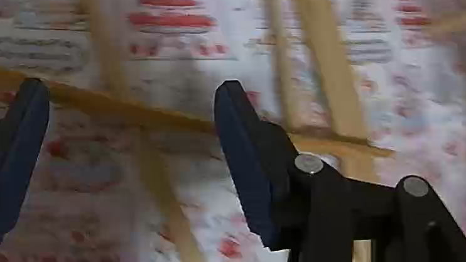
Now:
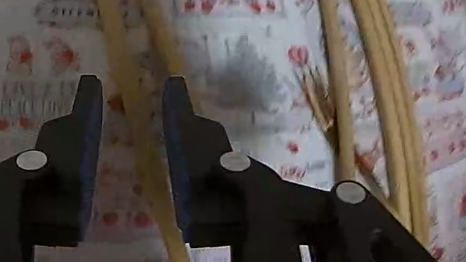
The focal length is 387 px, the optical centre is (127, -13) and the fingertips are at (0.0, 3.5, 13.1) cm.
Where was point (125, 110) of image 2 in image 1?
[66, 156]
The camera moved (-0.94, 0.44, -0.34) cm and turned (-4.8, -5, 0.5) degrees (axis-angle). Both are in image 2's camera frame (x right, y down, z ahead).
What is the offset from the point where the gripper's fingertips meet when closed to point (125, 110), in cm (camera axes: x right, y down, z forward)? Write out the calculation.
Match in image 1: (66, 156)
Lens distortion: too large to triangulate
Estimated depth ≈ 13.8 cm
Right of the camera ≈ -0.1 cm
Down from the camera ≈ 4.6 cm
Offset = (right, down, depth) - fingertips = (-0.1, 4.6, 13.8) - (0.0, 3.5, 13.1) = (-0.1, 1.1, 0.7) cm
Would the fingertips close on that exact spot? maybe
